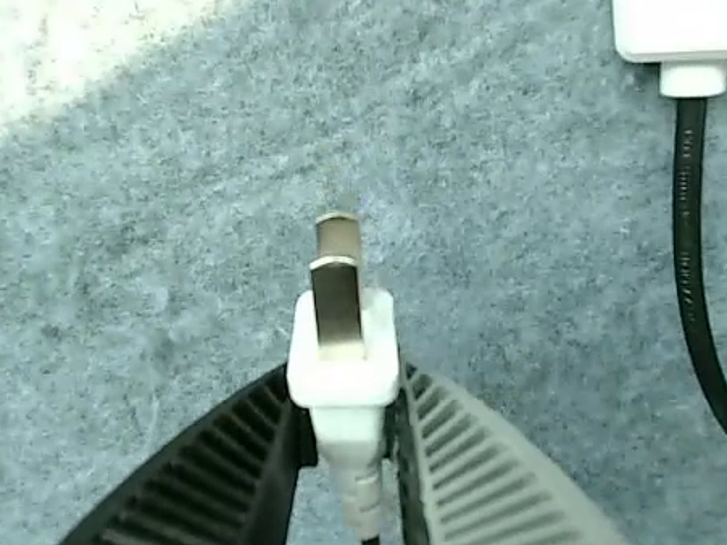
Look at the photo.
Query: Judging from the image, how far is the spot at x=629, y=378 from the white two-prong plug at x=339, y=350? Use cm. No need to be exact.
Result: 10 cm
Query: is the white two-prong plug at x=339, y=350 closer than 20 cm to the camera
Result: yes
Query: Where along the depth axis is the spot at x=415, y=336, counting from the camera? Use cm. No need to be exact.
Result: 17 cm
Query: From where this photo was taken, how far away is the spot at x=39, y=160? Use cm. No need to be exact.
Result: 16 cm
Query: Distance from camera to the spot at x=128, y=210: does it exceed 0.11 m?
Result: yes
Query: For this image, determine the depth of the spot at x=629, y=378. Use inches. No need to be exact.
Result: 7 in
